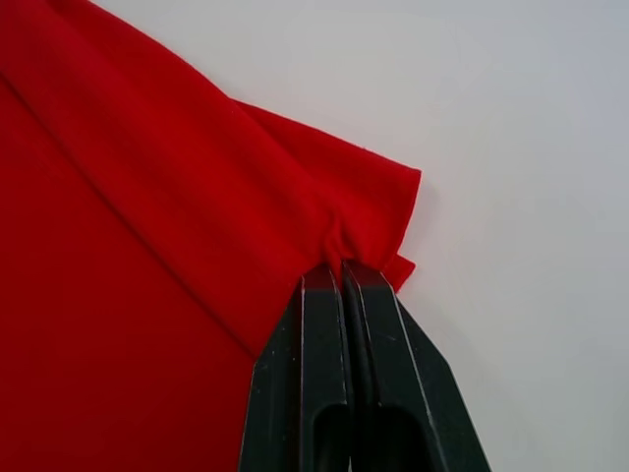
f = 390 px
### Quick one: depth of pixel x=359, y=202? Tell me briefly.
Roughly 111 mm from the viewpoint.

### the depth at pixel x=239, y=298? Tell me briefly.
Maybe 105 mm.

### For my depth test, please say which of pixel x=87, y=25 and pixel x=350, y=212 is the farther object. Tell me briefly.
Pixel x=87, y=25, by depth.

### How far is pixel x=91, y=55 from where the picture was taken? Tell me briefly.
Estimated at 145 mm.

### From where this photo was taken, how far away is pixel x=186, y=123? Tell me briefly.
Approximately 127 mm.

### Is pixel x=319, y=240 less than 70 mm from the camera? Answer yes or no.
no

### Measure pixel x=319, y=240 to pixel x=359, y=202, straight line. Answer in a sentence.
That's roughly 18 mm.

